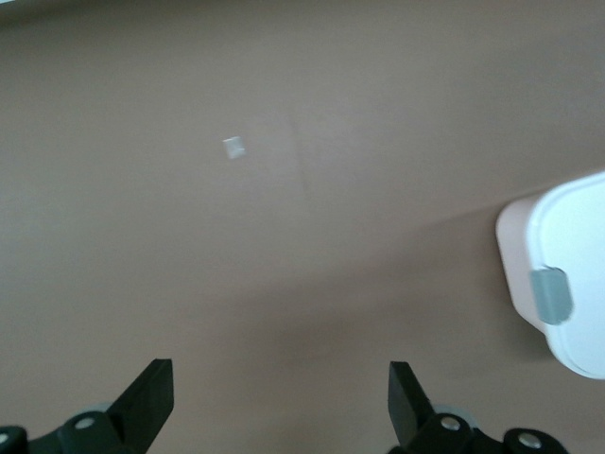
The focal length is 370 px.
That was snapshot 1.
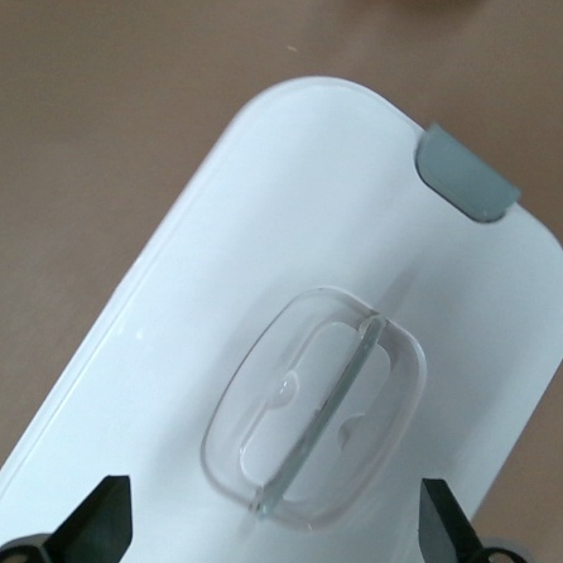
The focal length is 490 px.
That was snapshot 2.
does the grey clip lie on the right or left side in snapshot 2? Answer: Right.
